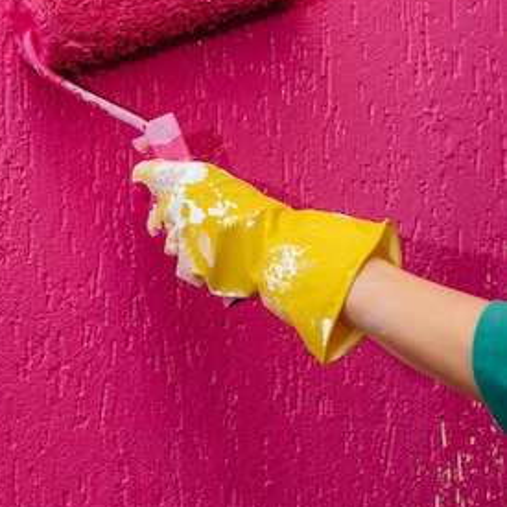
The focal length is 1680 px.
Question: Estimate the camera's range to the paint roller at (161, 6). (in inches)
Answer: 51.6 in

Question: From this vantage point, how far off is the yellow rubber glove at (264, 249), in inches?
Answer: 48.9 in

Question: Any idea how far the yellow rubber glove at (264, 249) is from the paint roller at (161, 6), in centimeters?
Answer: 21.1 cm

